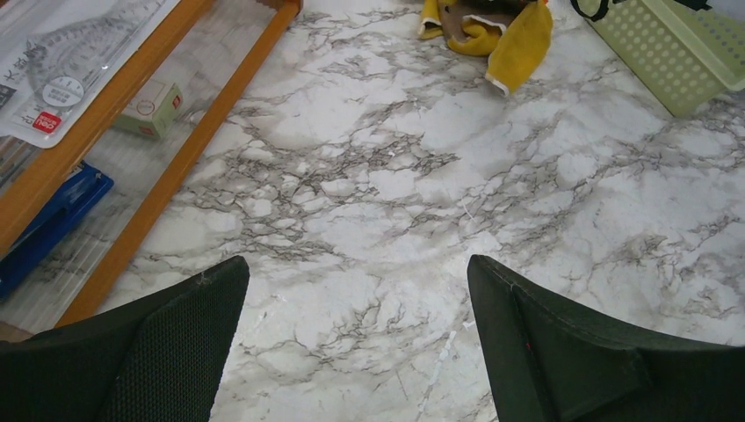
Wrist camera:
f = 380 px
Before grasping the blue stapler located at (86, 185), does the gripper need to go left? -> yes
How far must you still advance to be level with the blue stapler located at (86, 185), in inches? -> approximately 7.0 inches
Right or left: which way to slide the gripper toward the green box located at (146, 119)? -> left
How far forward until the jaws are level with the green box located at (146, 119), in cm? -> approximately 24.3 centimetres
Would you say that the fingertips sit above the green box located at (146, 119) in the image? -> no
